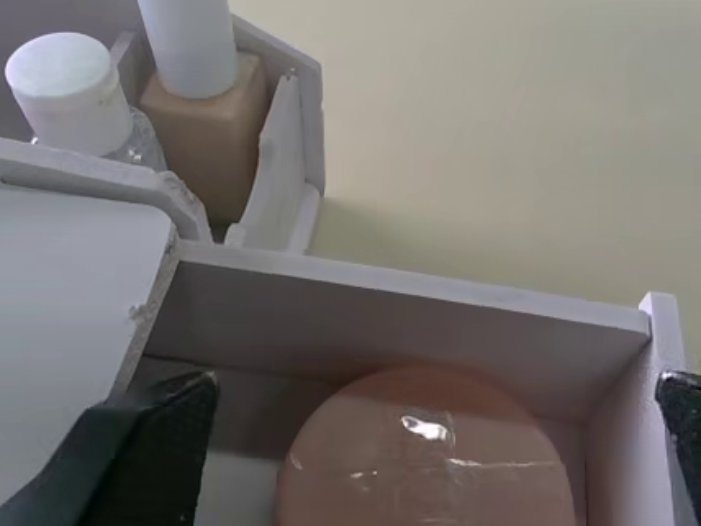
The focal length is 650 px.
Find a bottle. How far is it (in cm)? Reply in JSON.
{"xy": [61, 77], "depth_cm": 14.2}
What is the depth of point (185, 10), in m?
0.174
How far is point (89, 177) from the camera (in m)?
0.111
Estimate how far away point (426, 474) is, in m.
0.114
